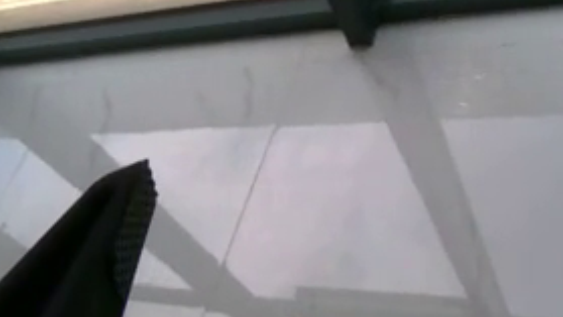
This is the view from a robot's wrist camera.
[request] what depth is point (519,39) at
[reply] ~1161 mm.
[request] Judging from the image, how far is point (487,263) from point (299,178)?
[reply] ~369 mm.
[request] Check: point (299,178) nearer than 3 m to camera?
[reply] Yes.
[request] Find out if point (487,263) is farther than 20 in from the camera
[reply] Yes.
